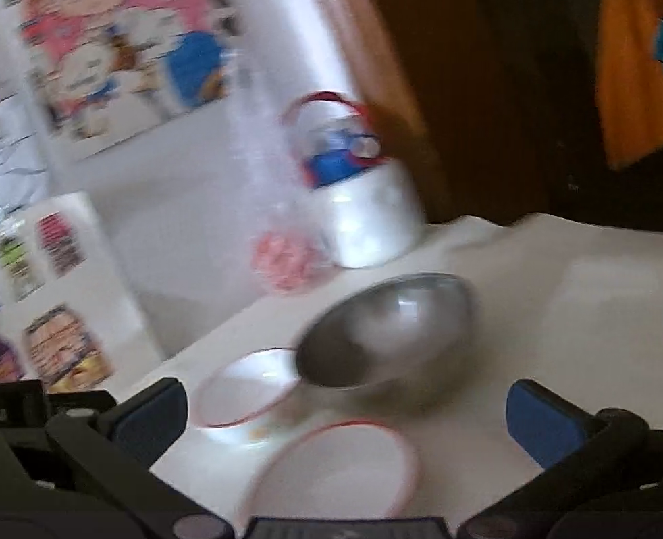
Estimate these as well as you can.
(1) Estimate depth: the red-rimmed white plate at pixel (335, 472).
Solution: 263 mm.
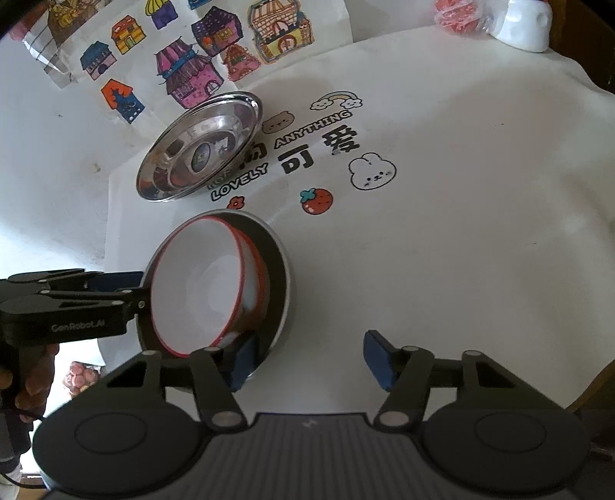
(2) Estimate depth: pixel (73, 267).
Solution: 526 mm.
